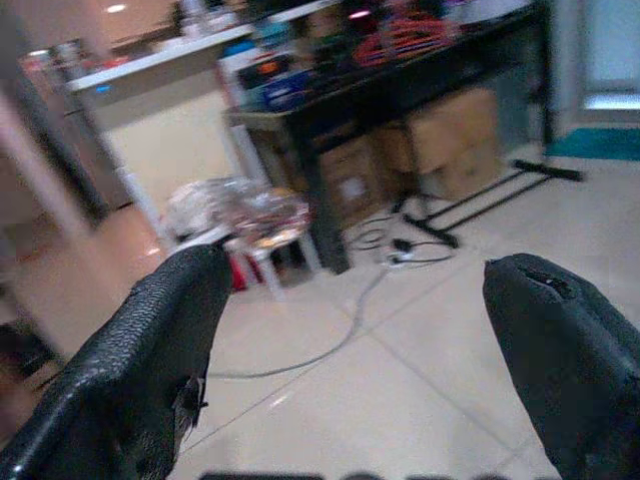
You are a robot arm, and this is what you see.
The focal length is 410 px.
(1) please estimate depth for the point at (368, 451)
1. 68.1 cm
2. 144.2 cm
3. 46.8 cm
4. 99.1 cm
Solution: 4
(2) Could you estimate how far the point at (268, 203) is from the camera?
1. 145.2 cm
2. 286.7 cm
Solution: 1
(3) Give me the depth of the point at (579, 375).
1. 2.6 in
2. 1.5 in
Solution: 1
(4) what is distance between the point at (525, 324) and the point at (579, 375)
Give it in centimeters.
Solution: 1.5 cm
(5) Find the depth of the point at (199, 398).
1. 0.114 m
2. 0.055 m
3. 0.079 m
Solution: 3
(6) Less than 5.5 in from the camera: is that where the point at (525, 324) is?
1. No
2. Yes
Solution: 2
